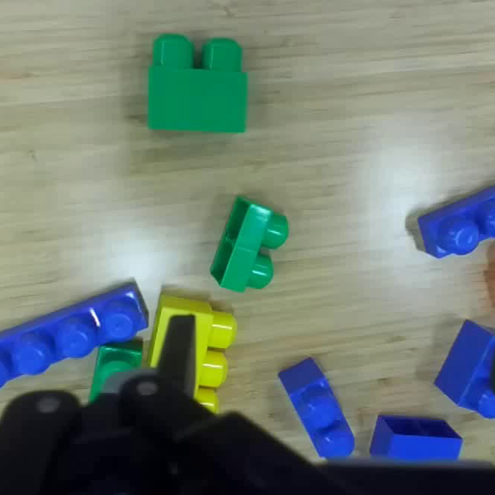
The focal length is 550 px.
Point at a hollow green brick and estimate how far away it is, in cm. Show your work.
Pixel: (251, 241)
Edge pixels: (234, 291), (265, 206)
Span in the image = sqrt((265 - 234)^2 + (291 - 206)^2) = 90 px
Actual span ≈ 6.4 cm
Depth = focal length * actual span / span in the image = 550 * 6.4 / 90 = 39.1 cm
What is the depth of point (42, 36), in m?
0.360
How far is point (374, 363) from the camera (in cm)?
46.2
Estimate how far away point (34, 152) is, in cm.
37.9
